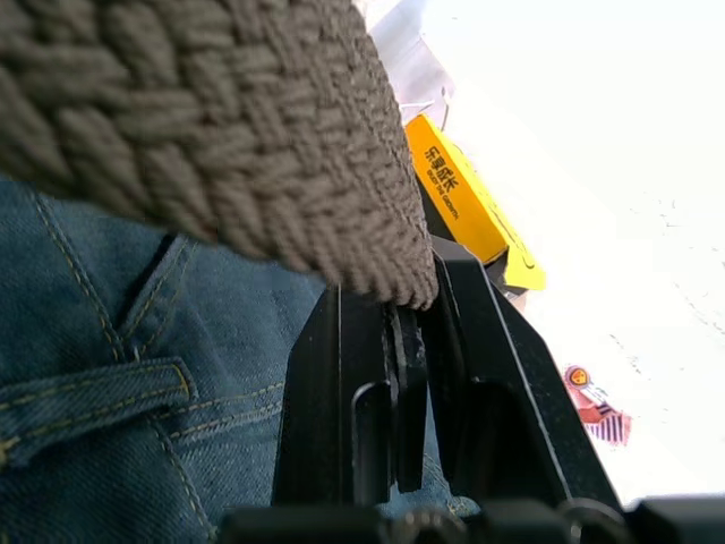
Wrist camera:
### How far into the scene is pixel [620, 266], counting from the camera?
Approx. 20.7 in

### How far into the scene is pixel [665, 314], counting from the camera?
Approx. 19.5 in

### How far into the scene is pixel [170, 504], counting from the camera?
Approx. 4.2 in

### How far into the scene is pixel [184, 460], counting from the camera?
Approx. 4.6 in

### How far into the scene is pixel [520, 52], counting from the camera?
Approx. 24.9 in

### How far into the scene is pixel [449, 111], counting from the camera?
Approx. 26.3 in

